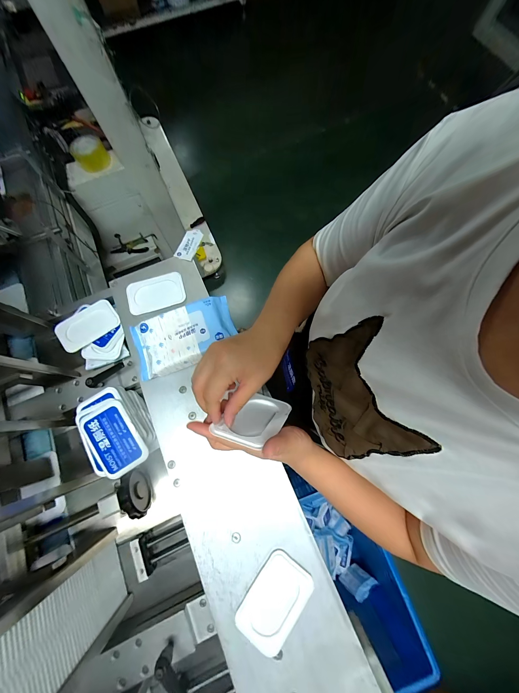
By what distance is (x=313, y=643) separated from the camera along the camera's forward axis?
1.078 feet

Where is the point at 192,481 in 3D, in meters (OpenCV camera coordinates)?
(-0.113, 0.226, 0.392)

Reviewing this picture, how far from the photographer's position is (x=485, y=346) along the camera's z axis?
0.16 m

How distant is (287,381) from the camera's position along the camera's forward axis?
504 millimetres

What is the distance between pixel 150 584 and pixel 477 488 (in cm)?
52.1

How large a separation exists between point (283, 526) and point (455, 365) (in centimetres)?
34.9

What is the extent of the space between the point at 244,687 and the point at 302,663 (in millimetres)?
82

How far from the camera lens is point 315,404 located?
30.6cm

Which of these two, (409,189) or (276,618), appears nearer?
(409,189)

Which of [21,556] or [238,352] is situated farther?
[21,556]

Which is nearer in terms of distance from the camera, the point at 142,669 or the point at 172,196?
the point at 142,669

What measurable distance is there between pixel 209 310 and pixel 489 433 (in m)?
0.39

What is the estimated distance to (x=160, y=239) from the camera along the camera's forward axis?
103.5cm

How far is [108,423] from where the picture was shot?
37.6 cm

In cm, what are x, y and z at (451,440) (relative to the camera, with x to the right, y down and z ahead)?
(15.1, 7.4, 18.3)

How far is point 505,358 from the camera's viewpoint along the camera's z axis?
15.4 cm

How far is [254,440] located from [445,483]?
167mm

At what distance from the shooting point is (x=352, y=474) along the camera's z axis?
0.925 ft

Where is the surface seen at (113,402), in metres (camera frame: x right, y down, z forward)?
(-0.240, 0.092, 0.385)

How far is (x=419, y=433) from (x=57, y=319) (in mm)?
638

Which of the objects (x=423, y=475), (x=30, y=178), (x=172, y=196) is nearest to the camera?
(x=423, y=475)

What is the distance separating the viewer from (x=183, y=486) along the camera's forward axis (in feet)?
1.27

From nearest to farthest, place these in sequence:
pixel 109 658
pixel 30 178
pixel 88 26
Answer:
pixel 109 658 < pixel 88 26 < pixel 30 178
